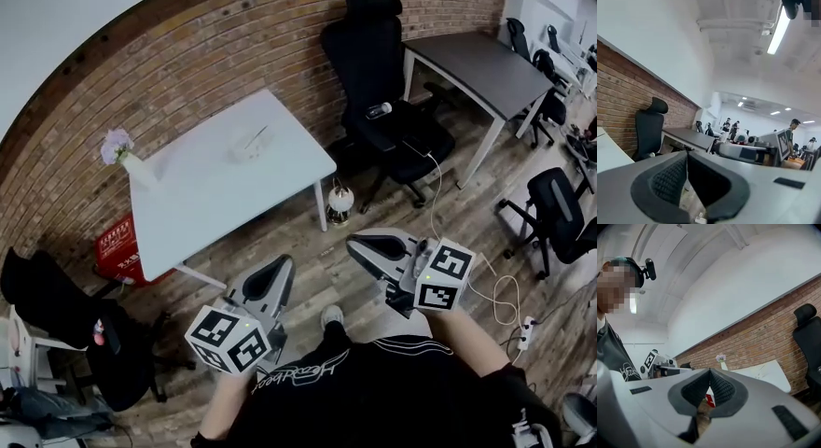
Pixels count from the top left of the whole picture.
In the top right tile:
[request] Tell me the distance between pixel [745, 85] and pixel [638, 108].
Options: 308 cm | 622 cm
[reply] 308 cm
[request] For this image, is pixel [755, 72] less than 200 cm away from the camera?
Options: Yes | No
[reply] No
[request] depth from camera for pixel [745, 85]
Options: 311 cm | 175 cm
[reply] 311 cm
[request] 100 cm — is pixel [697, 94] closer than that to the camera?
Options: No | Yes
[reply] No
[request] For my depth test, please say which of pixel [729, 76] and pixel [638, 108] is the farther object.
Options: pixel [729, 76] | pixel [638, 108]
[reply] pixel [729, 76]
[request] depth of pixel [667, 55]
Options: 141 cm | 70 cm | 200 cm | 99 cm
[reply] 99 cm
